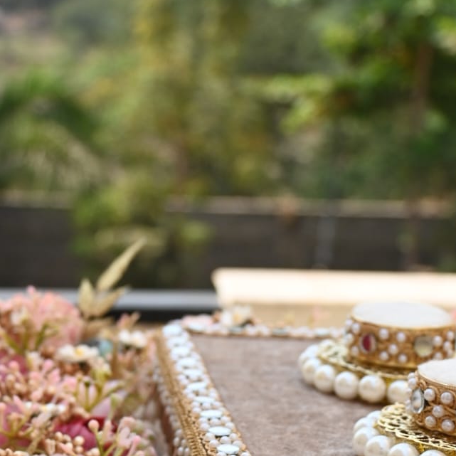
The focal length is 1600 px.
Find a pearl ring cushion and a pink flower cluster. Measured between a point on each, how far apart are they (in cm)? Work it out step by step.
Pearl ring cushion: pixel (379, 351), depth ≈ 66.5 cm
Pink flower cluster: pixel (1, 328), depth ≈ 71.4 cm
Offset across the image ≈ 16.2 cm
Depth offset = 71.4 − 66.5 = 4.9 cm
Straight-line distance = √(offset across the image² + depth offset²) = √(16.2² + 4.9²) = 16.9 cm
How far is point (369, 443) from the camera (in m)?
0.589
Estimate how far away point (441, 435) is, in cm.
58.6
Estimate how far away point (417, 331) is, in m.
0.659
